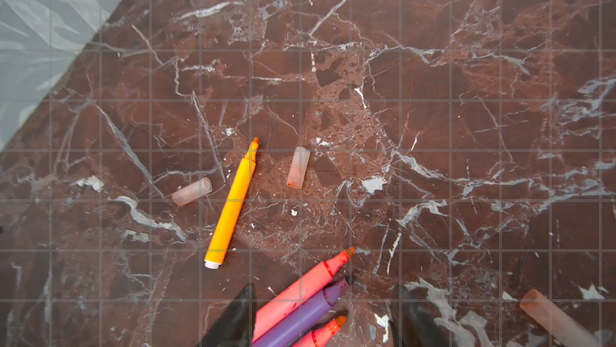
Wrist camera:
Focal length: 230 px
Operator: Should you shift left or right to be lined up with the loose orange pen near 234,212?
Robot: left
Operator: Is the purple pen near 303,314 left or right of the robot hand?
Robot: left
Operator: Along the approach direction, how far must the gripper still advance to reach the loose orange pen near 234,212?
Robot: 11.6 cm
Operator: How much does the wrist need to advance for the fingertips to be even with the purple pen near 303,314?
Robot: 4.7 cm
